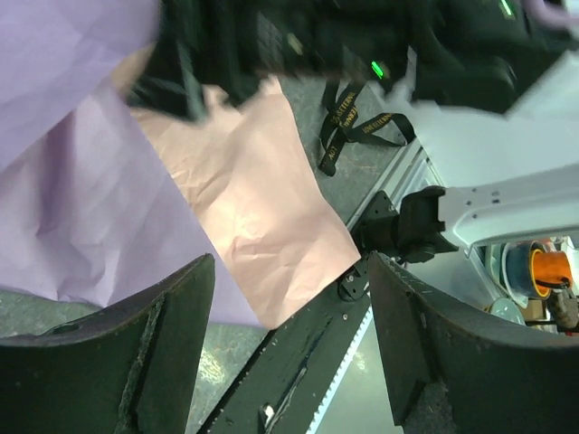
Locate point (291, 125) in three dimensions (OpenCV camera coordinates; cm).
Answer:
(-0.4, -13.4, 50.9)

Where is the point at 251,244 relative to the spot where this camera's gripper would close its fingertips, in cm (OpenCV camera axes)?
(-4.9, 1.2, 27.2)

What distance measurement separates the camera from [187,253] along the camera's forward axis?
0.30 meters

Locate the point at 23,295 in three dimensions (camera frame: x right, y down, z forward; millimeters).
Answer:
(-214, 60, 276)

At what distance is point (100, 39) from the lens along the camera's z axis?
240 millimetres

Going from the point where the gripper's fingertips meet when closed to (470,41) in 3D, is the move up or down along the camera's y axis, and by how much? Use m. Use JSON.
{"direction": "up", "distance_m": 0.116}

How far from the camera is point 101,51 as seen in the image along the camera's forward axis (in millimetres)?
237

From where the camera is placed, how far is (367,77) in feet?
0.76

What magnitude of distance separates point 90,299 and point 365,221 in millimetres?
390

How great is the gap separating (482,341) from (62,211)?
311mm

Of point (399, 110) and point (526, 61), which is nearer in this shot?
point (526, 61)

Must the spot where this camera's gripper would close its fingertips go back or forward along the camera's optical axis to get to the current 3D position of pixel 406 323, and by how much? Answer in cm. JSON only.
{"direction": "back", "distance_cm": 4.9}

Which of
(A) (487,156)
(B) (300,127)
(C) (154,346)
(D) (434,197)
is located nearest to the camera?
(C) (154,346)

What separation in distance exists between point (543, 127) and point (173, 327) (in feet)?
2.39

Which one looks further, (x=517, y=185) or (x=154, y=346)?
(x=517, y=185)

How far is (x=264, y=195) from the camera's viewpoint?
1.485 feet

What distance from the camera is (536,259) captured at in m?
0.83

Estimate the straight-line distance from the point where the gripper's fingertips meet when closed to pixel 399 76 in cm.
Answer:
14.8

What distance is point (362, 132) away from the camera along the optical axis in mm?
610

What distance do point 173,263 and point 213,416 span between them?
0.18 m

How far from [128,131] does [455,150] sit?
647 mm

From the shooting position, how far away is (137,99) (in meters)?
0.28

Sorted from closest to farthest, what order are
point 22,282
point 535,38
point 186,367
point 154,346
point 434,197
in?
point 154,346 → point 186,367 → point 535,38 → point 22,282 → point 434,197

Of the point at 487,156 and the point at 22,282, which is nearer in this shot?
the point at 22,282

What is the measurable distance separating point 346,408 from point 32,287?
395 millimetres

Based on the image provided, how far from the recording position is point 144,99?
0.28 meters

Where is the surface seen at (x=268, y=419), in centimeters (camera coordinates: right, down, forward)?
(-2.9, 22.4, 39.2)
